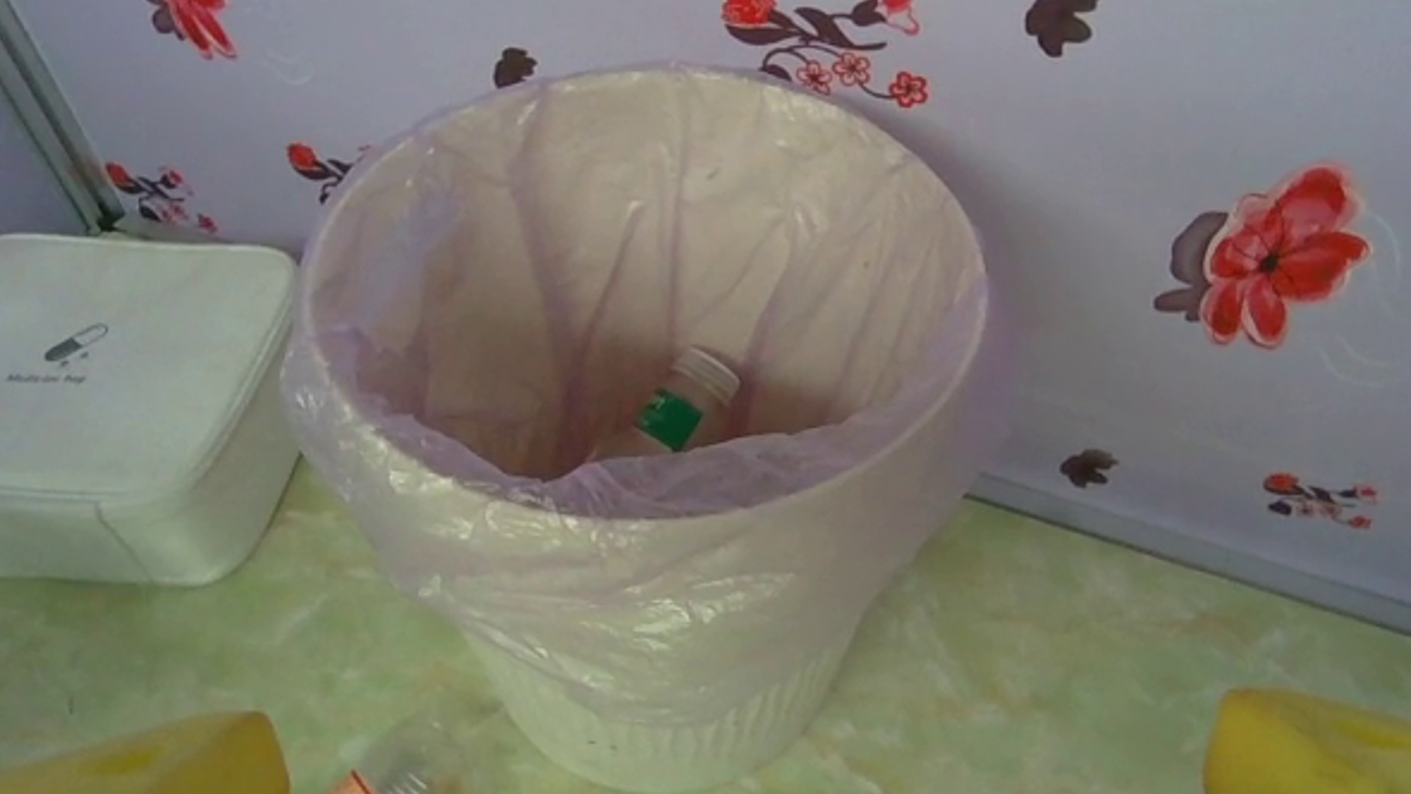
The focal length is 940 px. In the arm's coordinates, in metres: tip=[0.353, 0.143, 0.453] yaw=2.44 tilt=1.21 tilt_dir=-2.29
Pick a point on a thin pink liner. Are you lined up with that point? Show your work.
Thin pink liner: at (434, 453)
Where the gripper would land if lowered vertically: below the picture
Offset right in the picture ≈ -0.089 m
Offset up in the picture ≈ 0.147 m
Picture right, in the arm's axes = (cos(yaw), sin(yaw)) = (cos(2.44), sin(2.44)) = (-0.764, 0.645)
Picture up, in the arm's axes = (-sin(yaw), cos(yaw)) = (-0.645, -0.764)
Move = offset right × picture right + offset up × picture up = -0.089 × (-0.764, 0.645) + 0.147 × (-0.645, -0.764) = (-0.027, -0.170) m
Goal = tip + move = (0.353, 0.143) + (-0.027, -0.170) = (0.326, -0.027) m
Distance to move = √((-0.027)² + (-0.170)²) = 0.172 m
Lined up (within 0.02 m)? 0.172 ≥ 0.02, so no
